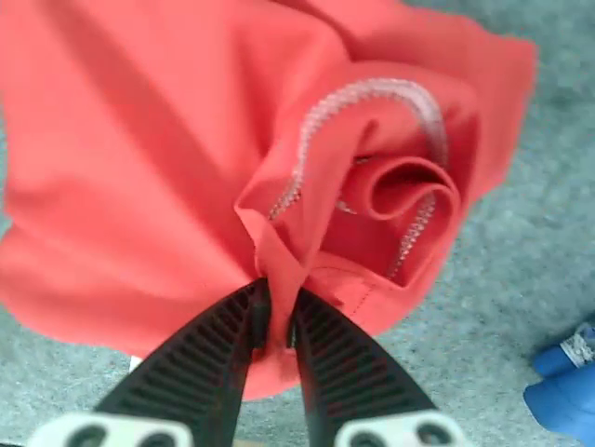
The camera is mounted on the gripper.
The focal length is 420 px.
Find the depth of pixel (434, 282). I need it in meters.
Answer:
It's roughly 0.197 meters from the lens.
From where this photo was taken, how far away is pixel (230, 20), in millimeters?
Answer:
It's 127 millimeters away.
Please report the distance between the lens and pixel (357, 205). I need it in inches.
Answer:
Somewhere near 5.5 inches.
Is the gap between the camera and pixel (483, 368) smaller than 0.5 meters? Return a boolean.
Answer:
true
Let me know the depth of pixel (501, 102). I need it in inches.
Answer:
It's roughly 5.3 inches from the lens.
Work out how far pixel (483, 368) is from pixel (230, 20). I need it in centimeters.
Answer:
Roughly 20.6 centimeters.
